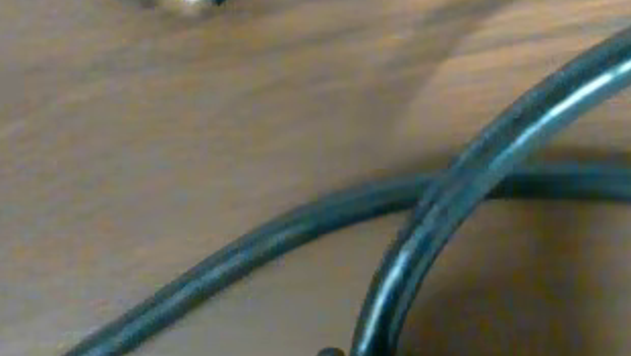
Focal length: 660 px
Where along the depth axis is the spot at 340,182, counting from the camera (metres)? I'd estimate 0.110 metres.
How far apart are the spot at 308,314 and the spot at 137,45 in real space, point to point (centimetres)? Roughly 6.1 centimetres in a straight line.
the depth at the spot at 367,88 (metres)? Maybe 0.111 metres.
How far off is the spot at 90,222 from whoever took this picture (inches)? I'd estimate 5.0 inches.
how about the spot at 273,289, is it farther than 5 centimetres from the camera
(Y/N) Y
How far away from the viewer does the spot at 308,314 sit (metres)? The camera is 0.109 metres from the spot at 308,314.
